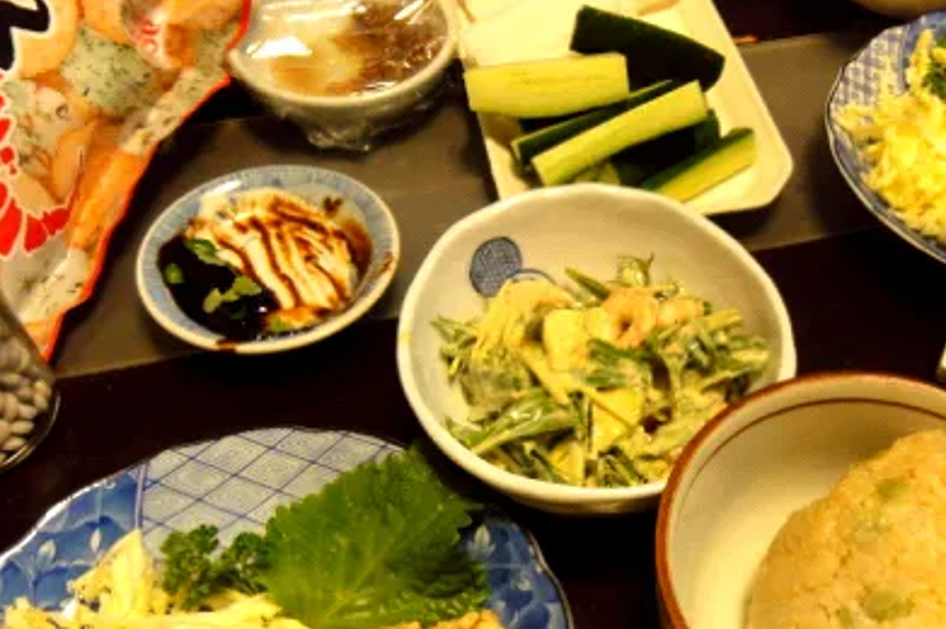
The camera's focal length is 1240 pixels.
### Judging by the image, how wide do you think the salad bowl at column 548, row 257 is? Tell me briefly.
Around 12.4 cm across.

